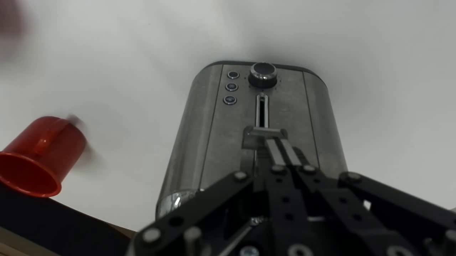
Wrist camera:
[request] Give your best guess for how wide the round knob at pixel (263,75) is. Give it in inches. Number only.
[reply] 1.0
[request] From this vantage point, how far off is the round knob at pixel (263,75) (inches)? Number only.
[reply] 9.2
